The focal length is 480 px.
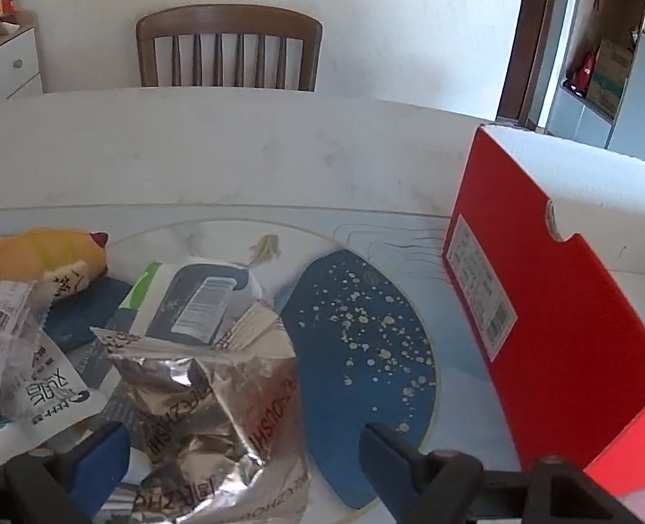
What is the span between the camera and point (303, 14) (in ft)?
3.500

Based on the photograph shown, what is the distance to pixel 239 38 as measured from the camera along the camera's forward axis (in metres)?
1.112

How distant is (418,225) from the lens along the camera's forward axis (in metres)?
0.392

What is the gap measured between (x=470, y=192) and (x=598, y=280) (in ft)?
0.442

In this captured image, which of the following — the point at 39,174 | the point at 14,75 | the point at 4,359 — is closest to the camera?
the point at 4,359

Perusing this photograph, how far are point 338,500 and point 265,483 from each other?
7.6 cm

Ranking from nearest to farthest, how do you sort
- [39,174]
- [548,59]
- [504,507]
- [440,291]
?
1. [504,507]
2. [440,291]
3. [39,174]
4. [548,59]

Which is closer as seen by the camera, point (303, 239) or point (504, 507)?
point (504, 507)

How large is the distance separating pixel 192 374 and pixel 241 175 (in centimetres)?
30.8

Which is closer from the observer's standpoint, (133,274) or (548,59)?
(133,274)

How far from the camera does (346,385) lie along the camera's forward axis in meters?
0.255

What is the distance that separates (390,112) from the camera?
600 mm

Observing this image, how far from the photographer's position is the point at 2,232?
0.321m

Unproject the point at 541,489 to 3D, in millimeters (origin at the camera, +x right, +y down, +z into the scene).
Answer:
(41, 39, 73)

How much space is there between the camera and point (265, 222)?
0.367m

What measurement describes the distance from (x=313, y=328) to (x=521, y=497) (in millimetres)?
213

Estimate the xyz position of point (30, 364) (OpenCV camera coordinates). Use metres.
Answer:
(-0.137, 0.046, 0.195)

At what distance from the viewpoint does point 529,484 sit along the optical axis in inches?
3.01

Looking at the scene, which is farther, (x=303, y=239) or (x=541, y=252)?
(x=303, y=239)

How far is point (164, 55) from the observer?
1.104 meters

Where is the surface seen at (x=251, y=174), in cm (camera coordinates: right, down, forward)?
(-6.2, -7.9, 42.5)

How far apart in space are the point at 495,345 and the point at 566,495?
0.204 meters

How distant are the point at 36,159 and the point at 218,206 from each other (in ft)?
0.715
